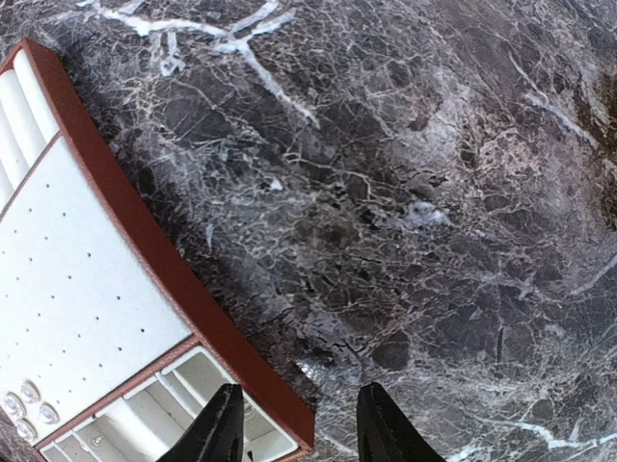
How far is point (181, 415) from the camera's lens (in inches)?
4.30

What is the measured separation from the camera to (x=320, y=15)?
109 millimetres

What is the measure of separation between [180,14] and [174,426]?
16.9cm

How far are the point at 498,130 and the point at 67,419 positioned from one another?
0.227 m

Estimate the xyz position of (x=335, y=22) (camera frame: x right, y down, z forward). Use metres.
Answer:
(0.014, -0.080, 0.109)

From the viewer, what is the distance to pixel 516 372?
11.9 centimetres

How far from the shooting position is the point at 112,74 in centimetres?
11.6

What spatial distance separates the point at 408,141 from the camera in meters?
0.113

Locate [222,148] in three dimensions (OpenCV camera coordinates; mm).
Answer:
(-29, -31, 117)

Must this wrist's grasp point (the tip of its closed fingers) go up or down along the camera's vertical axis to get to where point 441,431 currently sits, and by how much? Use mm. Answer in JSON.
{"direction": "down", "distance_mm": 41}

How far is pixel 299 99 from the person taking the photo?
11.3 centimetres

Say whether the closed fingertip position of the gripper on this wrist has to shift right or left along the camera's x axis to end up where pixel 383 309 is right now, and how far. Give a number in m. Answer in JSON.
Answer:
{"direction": "right", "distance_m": 0.031}

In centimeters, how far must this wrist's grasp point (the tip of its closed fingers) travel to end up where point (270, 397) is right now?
2.1

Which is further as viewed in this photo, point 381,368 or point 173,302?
point 381,368

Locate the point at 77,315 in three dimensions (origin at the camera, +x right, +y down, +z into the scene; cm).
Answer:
(-8.5, 3.2, 10.4)

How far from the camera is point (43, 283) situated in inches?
4.07

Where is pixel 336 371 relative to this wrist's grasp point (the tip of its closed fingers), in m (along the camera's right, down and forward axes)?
(0.015, 0.004, 0.030)

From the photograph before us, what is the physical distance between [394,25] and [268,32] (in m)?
0.049

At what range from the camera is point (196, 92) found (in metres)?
0.115

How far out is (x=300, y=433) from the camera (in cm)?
10.7

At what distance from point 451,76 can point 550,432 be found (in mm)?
189

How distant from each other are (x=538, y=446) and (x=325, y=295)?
0.512 ft

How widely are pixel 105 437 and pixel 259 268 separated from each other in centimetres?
10.9
